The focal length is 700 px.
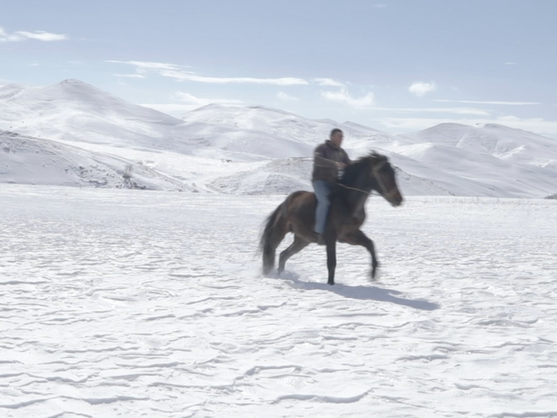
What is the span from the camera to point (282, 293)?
32.4ft

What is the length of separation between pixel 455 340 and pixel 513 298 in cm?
289

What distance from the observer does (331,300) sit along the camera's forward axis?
945cm

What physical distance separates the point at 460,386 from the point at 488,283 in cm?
574

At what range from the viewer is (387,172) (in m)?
10.7

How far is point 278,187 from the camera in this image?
79.4 meters

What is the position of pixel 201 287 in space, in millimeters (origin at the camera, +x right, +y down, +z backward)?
(-1106, 1116, -9973)

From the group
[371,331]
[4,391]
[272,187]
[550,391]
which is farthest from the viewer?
[272,187]

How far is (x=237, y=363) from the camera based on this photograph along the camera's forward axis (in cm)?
619

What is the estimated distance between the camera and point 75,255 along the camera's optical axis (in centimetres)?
1264

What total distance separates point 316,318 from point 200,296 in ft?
5.79

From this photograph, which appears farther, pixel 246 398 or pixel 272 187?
pixel 272 187

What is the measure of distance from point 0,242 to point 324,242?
7.15 m

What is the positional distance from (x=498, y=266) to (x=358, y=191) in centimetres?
444

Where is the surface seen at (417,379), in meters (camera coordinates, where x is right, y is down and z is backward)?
(1.10, 1.38, -6.06)

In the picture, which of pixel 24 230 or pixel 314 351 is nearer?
pixel 314 351

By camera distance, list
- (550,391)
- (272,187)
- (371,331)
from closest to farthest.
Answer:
1. (550,391)
2. (371,331)
3. (272,187)

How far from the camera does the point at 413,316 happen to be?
28.2ft

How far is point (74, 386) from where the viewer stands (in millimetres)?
5276

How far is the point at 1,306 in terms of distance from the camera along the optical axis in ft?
26.0

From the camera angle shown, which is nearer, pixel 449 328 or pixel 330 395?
pixel 330 395

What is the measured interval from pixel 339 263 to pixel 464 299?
159 inches

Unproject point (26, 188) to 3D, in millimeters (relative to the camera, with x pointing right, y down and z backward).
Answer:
(-14398, -1116, -38469)
